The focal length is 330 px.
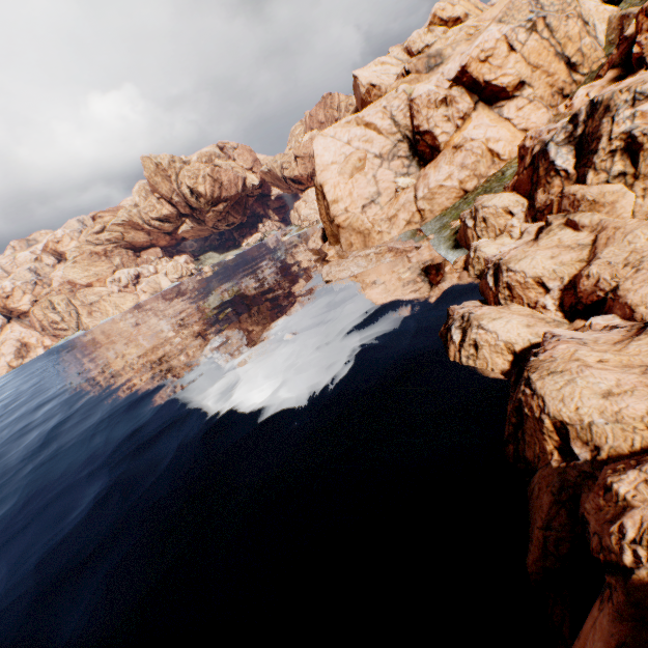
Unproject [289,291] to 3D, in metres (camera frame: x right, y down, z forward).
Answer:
(-5.07, -4.71, 49.02)

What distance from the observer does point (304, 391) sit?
2317 cm

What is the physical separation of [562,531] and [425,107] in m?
60.2

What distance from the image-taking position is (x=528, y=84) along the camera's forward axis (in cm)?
4777

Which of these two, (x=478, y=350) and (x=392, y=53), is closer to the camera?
(x=478, y=350)

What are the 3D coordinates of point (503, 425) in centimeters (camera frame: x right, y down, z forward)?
(768, 437, 1426)

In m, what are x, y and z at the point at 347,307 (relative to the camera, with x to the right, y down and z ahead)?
(2.42, -1.66, 33.81)

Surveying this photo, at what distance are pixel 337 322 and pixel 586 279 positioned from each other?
19248 millimetres

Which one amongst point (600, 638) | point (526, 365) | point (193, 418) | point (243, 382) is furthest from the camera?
point (243, 382)

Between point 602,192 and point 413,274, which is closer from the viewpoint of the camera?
point 602,192

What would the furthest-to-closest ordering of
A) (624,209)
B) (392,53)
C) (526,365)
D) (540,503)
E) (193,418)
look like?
(392,53), (193,418), (624,209), (526,365), (540,503)

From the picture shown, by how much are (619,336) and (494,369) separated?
5.85 metres

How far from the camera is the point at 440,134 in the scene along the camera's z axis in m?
52.2

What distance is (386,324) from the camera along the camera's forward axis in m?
27.2

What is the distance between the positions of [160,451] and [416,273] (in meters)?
28.0

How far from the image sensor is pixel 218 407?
26192 millimetres

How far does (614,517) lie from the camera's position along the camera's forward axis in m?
6.42

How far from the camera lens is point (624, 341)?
11.3 meters

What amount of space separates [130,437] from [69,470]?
5233mm

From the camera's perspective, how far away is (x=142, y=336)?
216 feet

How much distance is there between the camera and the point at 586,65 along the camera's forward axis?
4820 cm

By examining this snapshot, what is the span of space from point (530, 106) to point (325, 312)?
43.4 meters

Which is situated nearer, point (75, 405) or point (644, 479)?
point (644, 479)
